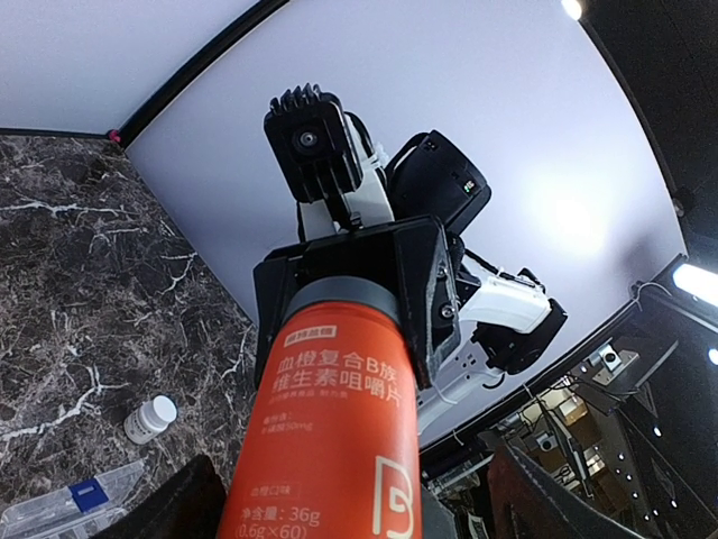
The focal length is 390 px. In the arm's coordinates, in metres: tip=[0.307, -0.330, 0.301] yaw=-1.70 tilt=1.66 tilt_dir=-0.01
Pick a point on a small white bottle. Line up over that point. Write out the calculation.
Small white bottle: pixel (148, 421)
Going straight down, the gripper lands at: (358, 475)
Error right in the picture ≈ -0.011 m
Error up in the picture ≈ 0.191 m
Picture right, in the arm's axes = (cos(yaw), sin(yaw)) = (cos(-1.70), sin(-1.70)) = (-0.129, -0.992)
Picture up, in the arm's axes = (-sin(yaw), cos(yaw)) = (0.992, -0.129)
Move = error right · picture right + error up · picture up = -0.011 · (-0.129, -0.992) + 0.191 · (0.992, -0.129) = (0.191, -0.014) m
Target = tip + move = (0.307, -0.330) + (0.191, -0.014) = (0.498, -0.344) m
Distance to move = √(0.191² + (-0.014)²) = 0.192 m
Lined up before moving (within 0.02 m)? 0.192 ≥ 0.02, so no
